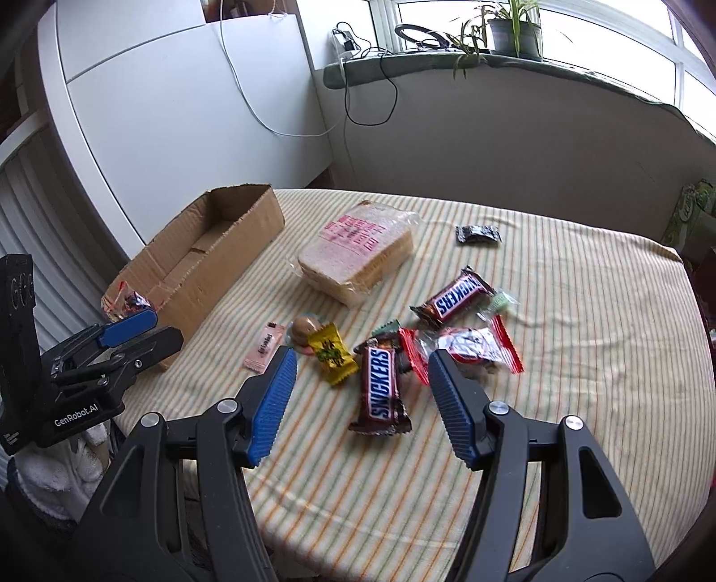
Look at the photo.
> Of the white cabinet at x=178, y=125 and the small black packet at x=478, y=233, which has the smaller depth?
The small black packet
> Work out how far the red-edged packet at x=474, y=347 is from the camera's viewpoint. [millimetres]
180 millimetres
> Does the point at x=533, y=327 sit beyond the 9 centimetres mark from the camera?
Yes
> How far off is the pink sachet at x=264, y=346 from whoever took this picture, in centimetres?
23.8 centimetres
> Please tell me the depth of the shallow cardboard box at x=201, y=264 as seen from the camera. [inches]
10.0 inches
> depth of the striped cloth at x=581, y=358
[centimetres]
17.0 centimetres
